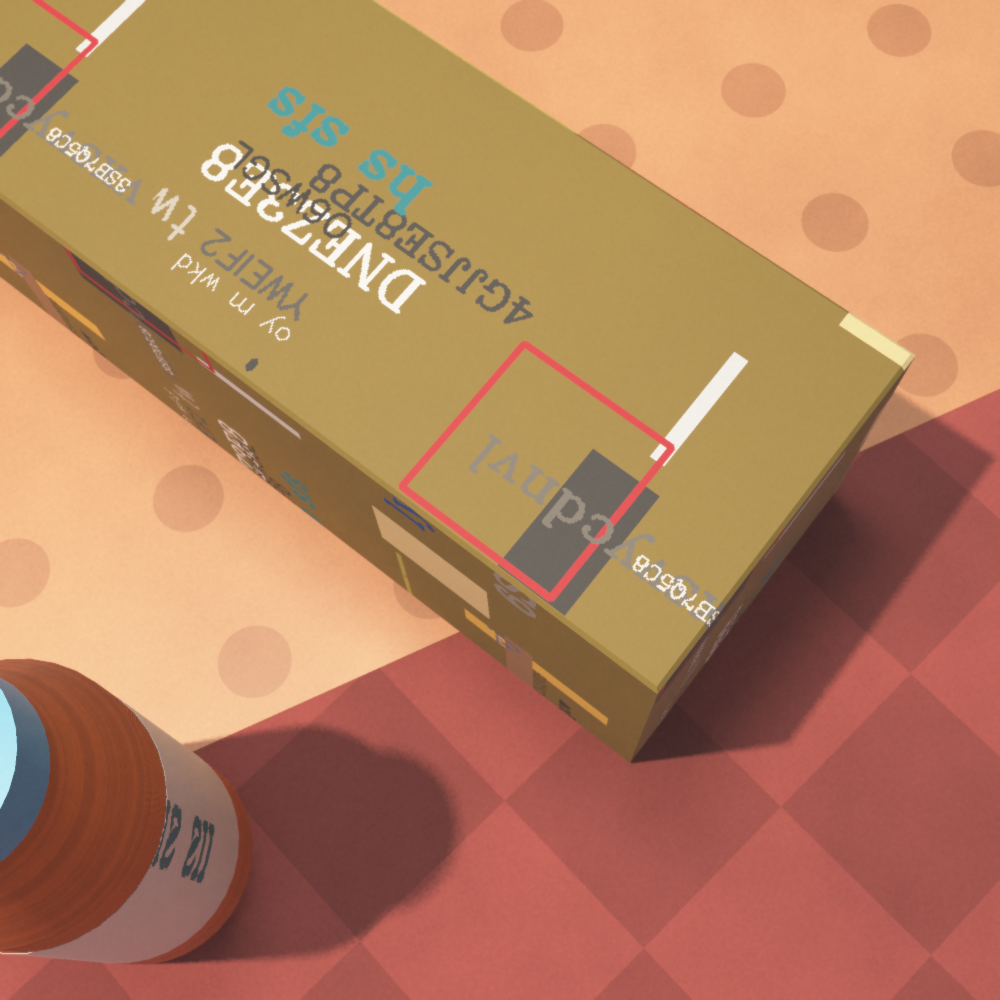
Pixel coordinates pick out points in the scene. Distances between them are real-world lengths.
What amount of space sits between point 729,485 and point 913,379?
0.10 meters

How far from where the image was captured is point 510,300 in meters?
0.26

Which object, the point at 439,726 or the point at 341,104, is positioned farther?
the point at 439,726

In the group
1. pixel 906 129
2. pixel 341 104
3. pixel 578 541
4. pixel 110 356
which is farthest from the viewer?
pixel 906 129

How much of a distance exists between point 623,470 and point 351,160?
0.08m

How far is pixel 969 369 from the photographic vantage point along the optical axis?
327 millimetres

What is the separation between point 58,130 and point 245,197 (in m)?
0.04

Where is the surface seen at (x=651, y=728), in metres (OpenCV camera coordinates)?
(0.030, 0.046, 0.285)

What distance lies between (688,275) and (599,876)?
124 millimetres

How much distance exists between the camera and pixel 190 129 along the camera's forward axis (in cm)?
26.8

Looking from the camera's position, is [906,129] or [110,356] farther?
[906,129]

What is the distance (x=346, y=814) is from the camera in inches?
11.70

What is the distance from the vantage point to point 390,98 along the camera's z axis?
270mm

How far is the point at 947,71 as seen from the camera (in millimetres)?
354

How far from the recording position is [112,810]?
20.6 centimetres

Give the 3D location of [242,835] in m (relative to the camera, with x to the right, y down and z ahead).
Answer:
(-0.052, 0.068, 0.286)

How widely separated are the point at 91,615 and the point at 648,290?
14.5 cm

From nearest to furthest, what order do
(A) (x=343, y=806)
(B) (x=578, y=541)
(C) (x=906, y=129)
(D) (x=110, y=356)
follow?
(B) (x=578, y=541)
(A) (x=343, y=806)
(D) (x=110, y=356)
(C) (x=906, y=129)

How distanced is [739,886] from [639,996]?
30 millimetres

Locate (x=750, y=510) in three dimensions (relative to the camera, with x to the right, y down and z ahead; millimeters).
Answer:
(42, 2, 241)

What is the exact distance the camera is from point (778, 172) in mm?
346

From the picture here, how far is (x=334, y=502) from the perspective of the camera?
0.936 ft
